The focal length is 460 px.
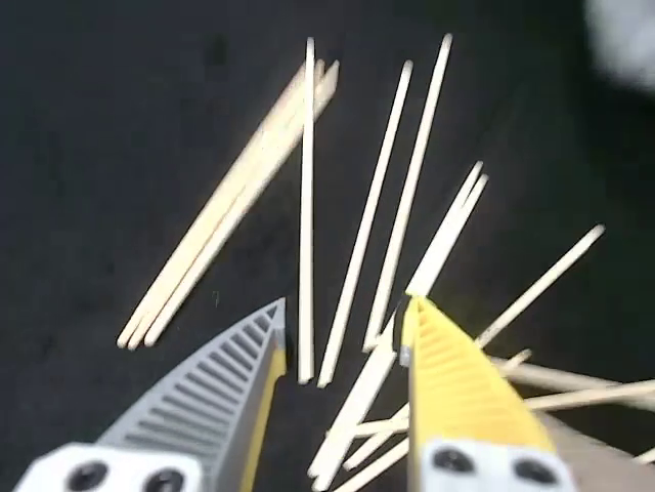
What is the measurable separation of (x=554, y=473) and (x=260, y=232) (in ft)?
0.68

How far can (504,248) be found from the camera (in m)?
0.27

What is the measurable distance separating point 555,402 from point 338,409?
12.1cm

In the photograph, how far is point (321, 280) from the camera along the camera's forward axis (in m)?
0.26

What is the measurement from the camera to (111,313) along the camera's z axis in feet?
0.82

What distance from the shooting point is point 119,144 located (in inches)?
10.45

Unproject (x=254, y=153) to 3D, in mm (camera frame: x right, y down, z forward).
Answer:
(-36, -50, 270)

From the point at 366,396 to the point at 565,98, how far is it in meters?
0.22

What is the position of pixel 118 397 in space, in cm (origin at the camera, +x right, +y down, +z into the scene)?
(-10.3, 8.2, 24.3)

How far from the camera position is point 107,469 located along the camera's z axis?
7.0 cm

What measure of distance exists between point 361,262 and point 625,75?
174 millimetres

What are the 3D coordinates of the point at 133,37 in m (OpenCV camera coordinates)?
(-0.108, -0.120, 0.278)

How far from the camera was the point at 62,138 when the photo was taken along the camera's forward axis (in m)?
0.26

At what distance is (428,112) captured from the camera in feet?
0.93

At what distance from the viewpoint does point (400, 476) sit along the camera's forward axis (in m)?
0.24

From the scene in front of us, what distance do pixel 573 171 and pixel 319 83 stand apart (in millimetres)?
162

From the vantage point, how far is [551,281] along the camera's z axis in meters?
0.27

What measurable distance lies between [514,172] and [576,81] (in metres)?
0.08
